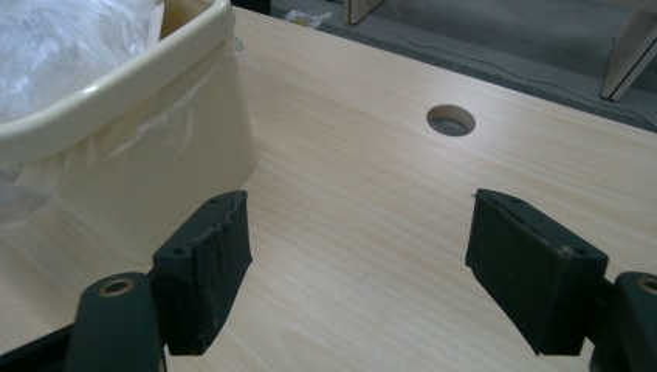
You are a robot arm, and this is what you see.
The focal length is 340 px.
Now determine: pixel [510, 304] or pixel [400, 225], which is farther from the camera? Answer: Pixel [400, 225].
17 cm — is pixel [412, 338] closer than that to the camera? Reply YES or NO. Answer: NO.
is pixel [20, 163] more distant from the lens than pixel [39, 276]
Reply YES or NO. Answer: NO.
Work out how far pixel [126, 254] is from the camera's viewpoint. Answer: Approx. 24.6 cm.
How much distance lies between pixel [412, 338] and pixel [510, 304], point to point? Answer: Approx. 16.2 cm.
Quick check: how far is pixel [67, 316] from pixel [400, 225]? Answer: Approx. 25.6 cm.
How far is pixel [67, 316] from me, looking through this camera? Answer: Approx. 23.9 cm.
